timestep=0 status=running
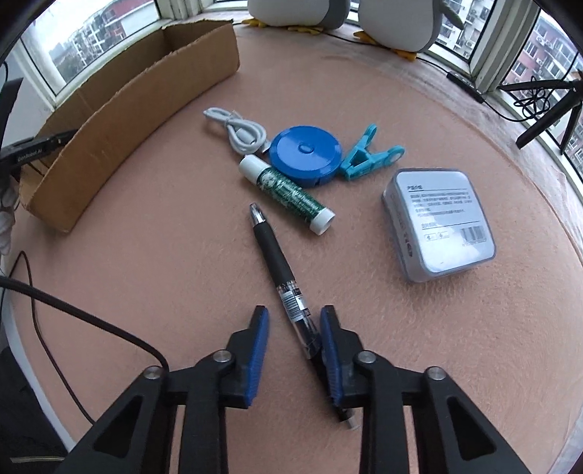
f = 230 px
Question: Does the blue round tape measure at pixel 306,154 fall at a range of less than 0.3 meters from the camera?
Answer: yes

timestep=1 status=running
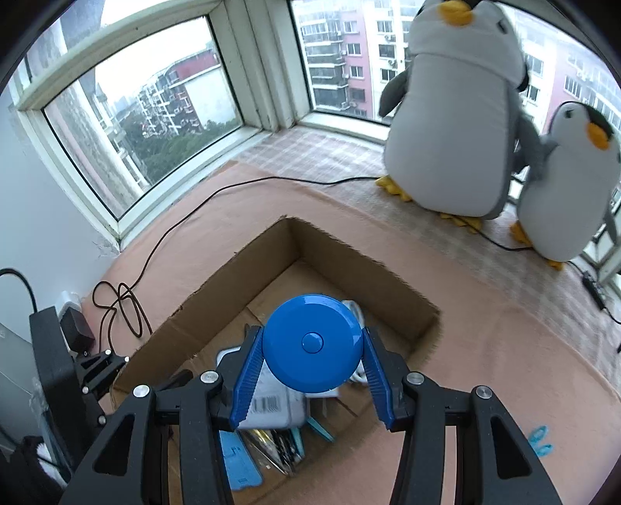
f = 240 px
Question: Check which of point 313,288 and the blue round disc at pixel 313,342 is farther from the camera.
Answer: point 313,288

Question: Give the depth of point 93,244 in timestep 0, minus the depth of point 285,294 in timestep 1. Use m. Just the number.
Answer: -0.097

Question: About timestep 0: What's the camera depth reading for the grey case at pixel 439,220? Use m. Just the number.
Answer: 0.118

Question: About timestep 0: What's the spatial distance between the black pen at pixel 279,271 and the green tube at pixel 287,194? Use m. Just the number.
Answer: 0.045

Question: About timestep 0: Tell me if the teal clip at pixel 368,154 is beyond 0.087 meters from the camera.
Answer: yes

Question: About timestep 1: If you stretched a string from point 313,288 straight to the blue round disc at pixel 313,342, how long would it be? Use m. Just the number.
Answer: 0.135

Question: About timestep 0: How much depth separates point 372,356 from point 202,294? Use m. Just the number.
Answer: 0.059

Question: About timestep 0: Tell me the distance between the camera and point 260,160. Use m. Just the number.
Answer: 0.146

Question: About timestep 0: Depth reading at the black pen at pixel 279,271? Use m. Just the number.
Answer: 0.125

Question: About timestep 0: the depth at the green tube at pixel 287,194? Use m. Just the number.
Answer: 0.136

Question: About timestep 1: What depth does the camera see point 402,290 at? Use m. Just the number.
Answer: 0.164

